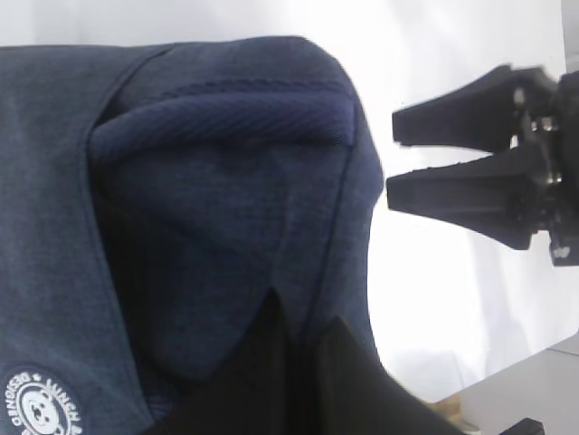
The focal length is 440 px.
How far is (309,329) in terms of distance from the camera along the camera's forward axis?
0.306ft

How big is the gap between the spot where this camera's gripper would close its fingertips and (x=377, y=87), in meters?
0.452

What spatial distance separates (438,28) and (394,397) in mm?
610

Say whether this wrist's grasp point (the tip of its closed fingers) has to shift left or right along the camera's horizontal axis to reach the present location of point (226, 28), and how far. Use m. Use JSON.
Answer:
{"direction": "left", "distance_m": 0.060}

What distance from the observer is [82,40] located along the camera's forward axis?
34.6cm

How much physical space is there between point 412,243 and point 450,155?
0.139 metres

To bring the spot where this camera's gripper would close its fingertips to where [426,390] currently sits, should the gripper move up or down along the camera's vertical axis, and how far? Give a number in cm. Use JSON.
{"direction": "down", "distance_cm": 19.8}

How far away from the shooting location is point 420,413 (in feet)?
0.215

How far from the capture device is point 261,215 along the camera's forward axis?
0.098 m

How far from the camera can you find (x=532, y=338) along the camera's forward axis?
69.3cm

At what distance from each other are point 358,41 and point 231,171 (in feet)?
1.507

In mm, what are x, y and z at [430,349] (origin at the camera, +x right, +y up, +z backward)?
(175, -183, -558)

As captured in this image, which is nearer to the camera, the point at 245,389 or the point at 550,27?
the point at 245,389

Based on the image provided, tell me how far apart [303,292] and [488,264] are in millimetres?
609

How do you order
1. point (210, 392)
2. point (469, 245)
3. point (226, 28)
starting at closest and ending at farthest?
point (210, 392) < point (226, 28) < point (469, 245)

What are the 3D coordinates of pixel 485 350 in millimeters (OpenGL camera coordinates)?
(271, -204, -621)

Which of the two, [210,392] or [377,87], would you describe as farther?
[377,87]

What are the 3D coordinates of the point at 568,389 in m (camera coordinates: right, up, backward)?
(0.664, -0.443, -1.065)

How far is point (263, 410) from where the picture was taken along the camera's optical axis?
2.61 inches

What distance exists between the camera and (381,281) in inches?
20.32

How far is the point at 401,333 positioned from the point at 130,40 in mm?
422

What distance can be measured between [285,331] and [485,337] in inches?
24.27

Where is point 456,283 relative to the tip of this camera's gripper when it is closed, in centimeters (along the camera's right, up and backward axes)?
(21.9, -7.5, -47.2)

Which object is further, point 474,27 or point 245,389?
point 474,27

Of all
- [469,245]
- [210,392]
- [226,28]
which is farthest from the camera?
[469,245]

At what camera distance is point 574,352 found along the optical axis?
1061 millimetres

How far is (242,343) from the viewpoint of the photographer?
0.290 ft
